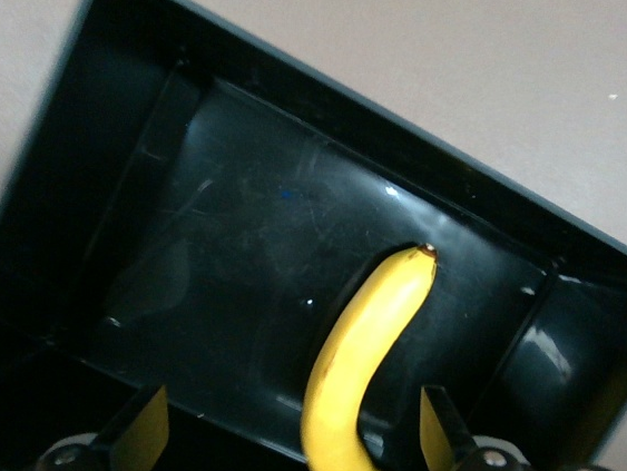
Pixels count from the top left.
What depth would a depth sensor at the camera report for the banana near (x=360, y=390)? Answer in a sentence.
The camera is 27.3cm from the banana near (x=360, y=390).
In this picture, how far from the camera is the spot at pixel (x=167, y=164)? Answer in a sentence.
The spot at pixel (x=167, y=164) sits about 28.9cm away.
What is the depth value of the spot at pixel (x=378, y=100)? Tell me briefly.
Estimated at 29.0cm.
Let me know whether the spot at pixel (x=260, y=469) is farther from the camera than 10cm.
yes
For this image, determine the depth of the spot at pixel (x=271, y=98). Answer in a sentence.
It's about 27.4cm away.
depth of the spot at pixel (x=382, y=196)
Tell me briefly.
About 29.6cm.
